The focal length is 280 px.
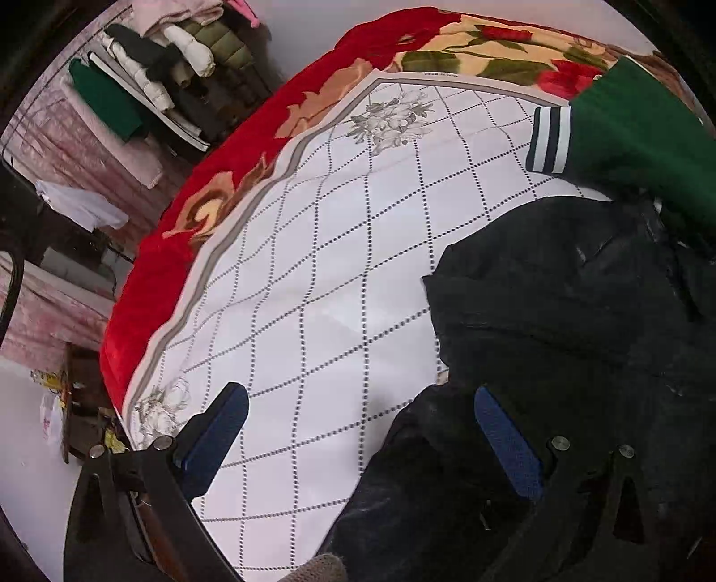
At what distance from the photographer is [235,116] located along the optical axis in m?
1.287

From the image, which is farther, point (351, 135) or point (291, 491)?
point (351, 135)

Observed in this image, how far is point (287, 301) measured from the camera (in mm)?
231

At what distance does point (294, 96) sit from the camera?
400 millimetres

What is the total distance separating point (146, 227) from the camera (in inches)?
43.30

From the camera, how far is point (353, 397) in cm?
18.3

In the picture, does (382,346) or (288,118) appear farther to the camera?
(288,118)

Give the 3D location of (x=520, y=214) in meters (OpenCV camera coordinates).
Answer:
(0.126, -0.068, 0.175)

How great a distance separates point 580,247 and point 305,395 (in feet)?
0.777

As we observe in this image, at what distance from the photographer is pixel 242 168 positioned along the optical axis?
0.354m

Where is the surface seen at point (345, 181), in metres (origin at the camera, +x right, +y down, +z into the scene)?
(-0.011, -0.124, 0.258)

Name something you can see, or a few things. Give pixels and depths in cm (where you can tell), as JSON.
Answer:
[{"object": "green garment", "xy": [636, 148]}, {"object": "white diamond-patterned sheet", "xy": [313, 269], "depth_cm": 23.5}, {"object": "red floral blanket", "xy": [179, 269], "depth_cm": 31.7}, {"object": "black leather jacket", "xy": [560, 314]}, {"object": "striped cuff", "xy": [551, 139], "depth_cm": 17.1}]

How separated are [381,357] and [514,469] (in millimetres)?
129

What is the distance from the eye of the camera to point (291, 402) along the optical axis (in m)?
0.198

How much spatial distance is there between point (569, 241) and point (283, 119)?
0.444 meters

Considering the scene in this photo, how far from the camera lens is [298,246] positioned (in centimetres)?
24.9

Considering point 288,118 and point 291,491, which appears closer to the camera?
point 291,491

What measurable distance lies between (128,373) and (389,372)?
381 mm
